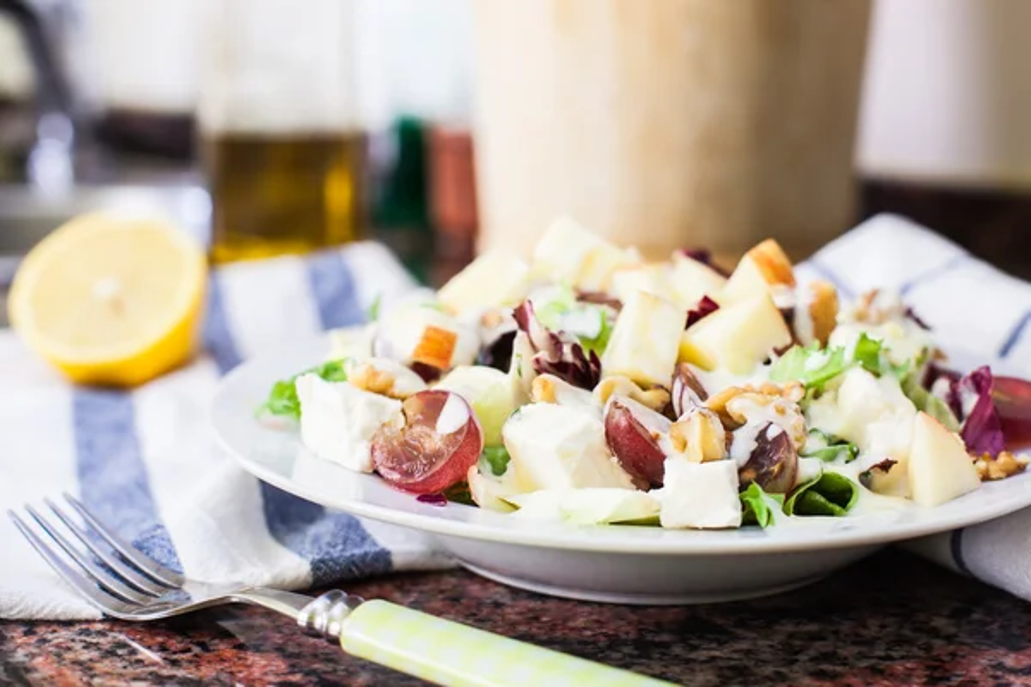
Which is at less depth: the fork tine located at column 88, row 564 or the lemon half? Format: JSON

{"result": "fork tine"}

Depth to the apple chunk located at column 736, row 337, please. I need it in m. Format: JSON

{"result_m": 0.494}

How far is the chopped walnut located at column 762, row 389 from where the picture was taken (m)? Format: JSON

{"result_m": 0.474}

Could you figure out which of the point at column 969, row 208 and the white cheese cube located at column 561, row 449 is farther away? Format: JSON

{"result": "point at column 969, row 208"}

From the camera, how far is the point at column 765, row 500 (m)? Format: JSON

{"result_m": 0.444}

